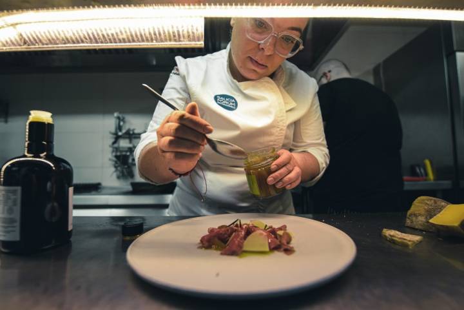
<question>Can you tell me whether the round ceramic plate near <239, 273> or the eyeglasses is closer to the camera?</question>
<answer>round ceramic plate</answer>
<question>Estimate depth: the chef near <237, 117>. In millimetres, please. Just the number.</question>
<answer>718</answer>
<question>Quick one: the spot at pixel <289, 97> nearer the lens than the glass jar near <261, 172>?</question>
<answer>No.</answer>
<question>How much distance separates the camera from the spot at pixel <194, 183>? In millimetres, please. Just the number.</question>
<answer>744</answer>
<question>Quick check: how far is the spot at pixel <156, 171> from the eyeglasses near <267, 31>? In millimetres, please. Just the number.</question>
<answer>375</answer>
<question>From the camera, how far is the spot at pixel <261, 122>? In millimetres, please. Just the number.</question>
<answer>727</answer>
